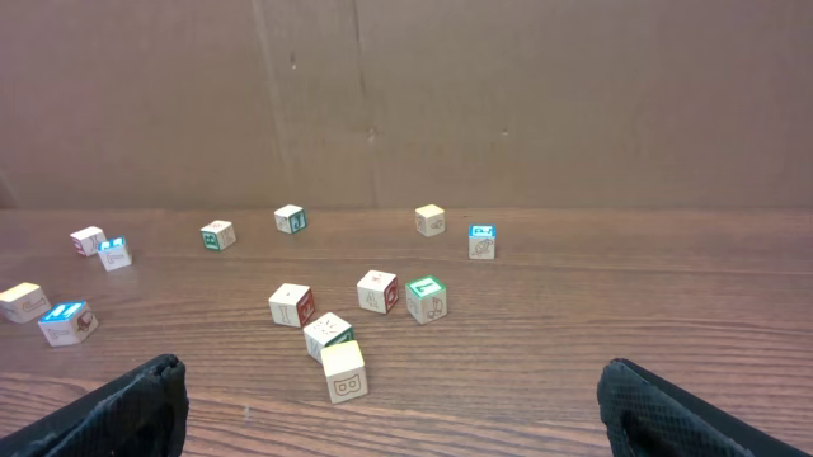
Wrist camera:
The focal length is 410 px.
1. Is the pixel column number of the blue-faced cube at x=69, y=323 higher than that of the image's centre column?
no
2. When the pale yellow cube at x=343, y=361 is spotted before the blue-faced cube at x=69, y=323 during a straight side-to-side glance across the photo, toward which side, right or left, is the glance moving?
left
